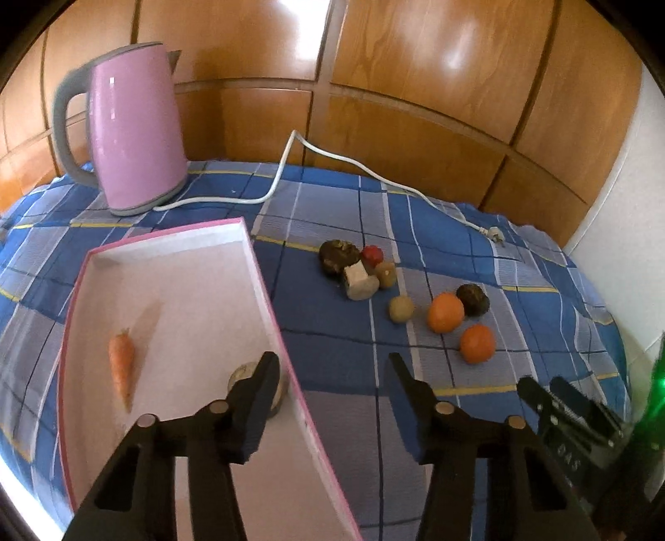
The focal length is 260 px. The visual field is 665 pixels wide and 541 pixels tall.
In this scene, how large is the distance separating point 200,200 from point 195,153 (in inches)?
7.80

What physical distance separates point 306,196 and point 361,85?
21.5cm

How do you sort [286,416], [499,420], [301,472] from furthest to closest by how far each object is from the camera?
1. [499,420]
2. [286,416]
3. [301,472]

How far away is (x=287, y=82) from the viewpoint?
31.2cm

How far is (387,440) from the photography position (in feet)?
0.53

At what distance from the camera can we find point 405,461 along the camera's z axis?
5.97 inches

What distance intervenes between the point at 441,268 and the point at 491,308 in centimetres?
8.6

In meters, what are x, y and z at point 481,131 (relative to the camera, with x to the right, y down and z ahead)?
(0.282, -0.295, 0.347)

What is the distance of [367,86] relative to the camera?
1.025ft

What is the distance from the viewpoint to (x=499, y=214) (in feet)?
1.56

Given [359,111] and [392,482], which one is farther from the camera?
[359,111]

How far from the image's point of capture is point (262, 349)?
0.615 ft

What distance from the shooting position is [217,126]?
360 millimetres

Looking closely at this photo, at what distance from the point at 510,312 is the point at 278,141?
18.03 inches

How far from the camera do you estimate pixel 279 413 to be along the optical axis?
158 millimetres

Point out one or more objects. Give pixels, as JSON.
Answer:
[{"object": "pink kettle", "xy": [135, 129]}]

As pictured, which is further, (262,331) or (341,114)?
(341,114)

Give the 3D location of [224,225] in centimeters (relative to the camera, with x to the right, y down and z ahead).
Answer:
(-10.8, -6.6, 23.9)
